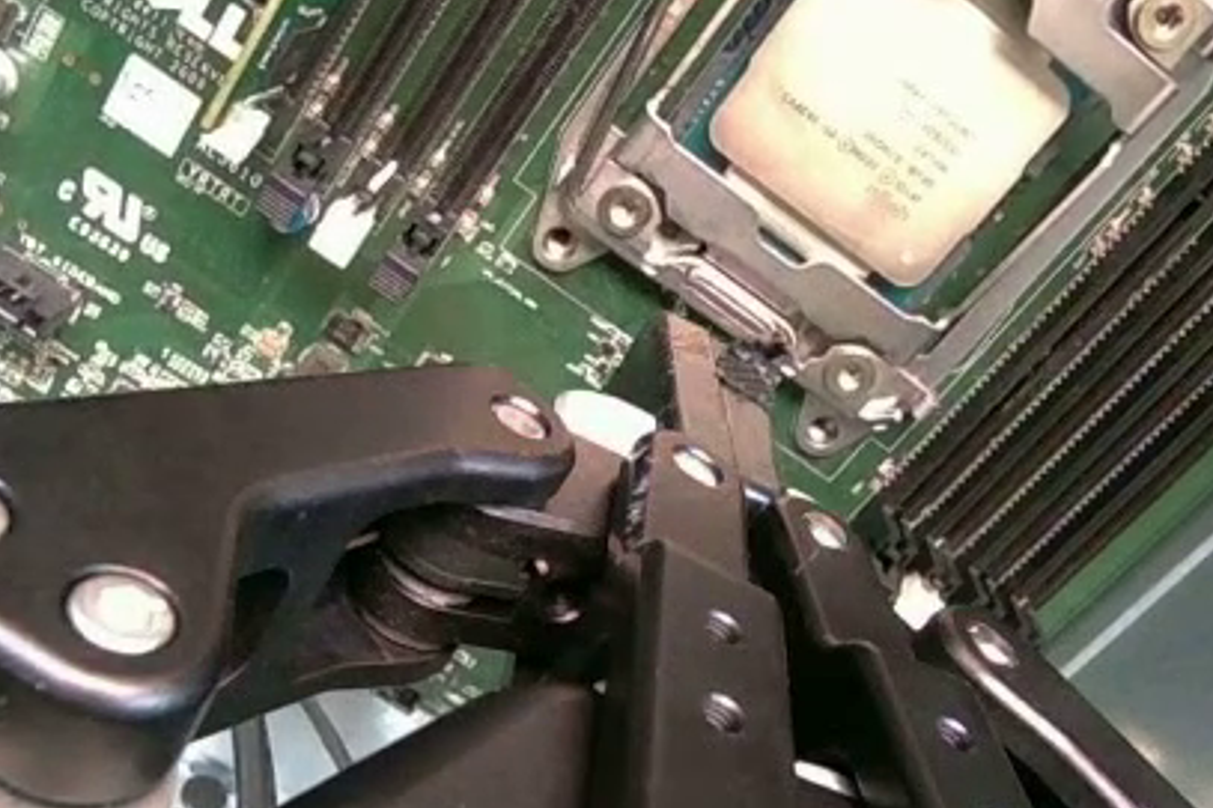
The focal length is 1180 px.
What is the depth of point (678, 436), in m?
0.128
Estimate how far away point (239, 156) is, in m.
0.174
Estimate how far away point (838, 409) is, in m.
0.200
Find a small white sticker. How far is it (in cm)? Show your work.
Location: (147, 105)
Endpoints: (114, 83), (188, 126)
Apparent span = sqrt((188 - 114)**2 + (126 - 83)**2) = 86 px
True span ~ 1.4 cm
Depth = focal length * true span / apparent span = 1180 * 1.4 / 86 = 19.2 cm
